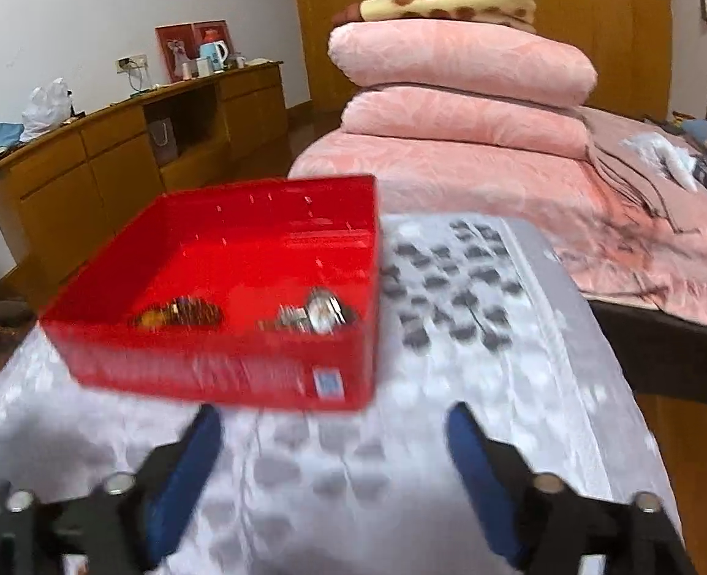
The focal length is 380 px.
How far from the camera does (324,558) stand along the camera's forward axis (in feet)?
0.486

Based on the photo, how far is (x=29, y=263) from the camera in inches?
48.72

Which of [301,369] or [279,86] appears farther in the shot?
[279,86]

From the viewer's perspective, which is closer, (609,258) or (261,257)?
(261,257)

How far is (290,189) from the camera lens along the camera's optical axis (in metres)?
0.378

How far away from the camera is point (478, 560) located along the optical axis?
13.9 cm

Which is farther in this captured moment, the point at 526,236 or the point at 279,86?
the point at 279,86

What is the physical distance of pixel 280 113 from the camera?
2.661 metres

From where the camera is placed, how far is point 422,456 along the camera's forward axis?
0.193 m

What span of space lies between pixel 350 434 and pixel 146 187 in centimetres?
186.5

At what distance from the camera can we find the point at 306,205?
1.266 feet

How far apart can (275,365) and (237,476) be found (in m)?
0.070

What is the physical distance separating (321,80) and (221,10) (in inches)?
59.43

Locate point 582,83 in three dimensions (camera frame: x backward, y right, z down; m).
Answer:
(-0.649, 0.527, -0.475)

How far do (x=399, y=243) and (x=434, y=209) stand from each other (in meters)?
0.391

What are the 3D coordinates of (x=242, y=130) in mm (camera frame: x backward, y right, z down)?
(-2281, -721, -1060)

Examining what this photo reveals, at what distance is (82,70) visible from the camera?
1.434 meters
